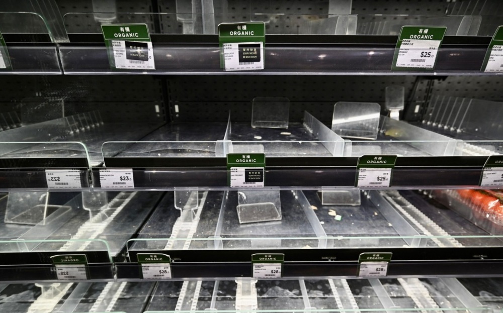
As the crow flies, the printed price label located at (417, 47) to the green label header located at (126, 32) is 47.8 centimeters.
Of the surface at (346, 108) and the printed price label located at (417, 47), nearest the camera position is the printed price label located at (417, 47).
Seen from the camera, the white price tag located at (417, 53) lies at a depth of 49.3 centimeters.
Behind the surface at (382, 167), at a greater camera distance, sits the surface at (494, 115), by 12.9 centimeters.
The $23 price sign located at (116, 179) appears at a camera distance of 53.0 centimeters.
